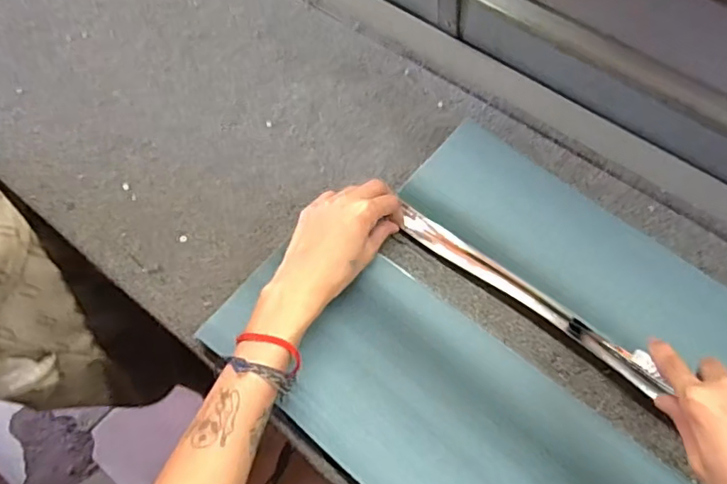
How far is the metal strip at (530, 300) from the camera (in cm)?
46.4
